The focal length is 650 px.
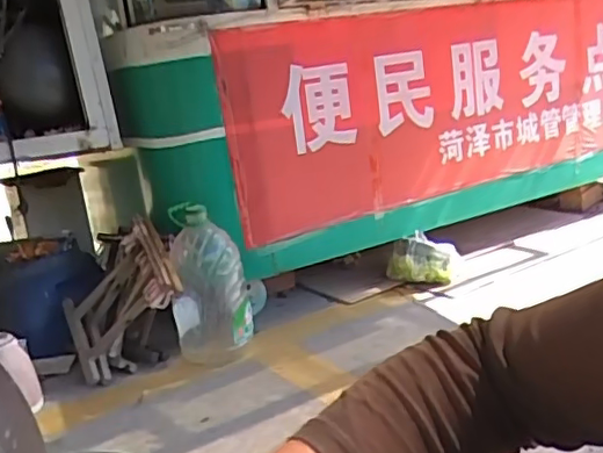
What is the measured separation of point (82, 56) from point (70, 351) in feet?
2.71

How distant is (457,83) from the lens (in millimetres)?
2449

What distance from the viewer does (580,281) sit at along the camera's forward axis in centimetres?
241.5

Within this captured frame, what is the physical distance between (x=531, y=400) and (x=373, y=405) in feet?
0.27

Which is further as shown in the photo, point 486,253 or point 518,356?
point 486,253

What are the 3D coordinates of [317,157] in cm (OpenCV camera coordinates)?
(5.2, -22.9, 217.4)

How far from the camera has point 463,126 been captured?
245.7 cm

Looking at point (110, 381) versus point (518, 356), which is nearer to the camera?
point (518, 356)

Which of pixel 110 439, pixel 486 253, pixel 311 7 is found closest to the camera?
pixel 110 439

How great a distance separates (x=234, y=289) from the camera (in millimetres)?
1828

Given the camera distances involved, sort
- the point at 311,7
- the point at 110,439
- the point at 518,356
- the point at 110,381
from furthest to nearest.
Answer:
the point at 311,7
the point at 110,381
the point at 110,439
the point at 518,356

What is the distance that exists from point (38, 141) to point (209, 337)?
0.75 m

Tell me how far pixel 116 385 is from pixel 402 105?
1342 millimetres

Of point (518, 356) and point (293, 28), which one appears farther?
point (293, 28)

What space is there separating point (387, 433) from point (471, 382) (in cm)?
6.3

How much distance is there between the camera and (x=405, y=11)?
7.106 ft

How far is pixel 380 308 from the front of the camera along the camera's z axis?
2.07 meters

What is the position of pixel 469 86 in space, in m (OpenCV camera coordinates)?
(0.637, -0.531, 2.484)

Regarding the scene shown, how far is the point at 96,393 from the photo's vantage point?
66.59 inches

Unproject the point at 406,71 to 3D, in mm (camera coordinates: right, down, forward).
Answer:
(376, -554, 2339)

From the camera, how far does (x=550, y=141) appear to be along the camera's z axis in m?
2.65

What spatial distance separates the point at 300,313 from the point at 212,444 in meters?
0.76

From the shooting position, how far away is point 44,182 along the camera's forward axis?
7.545ft
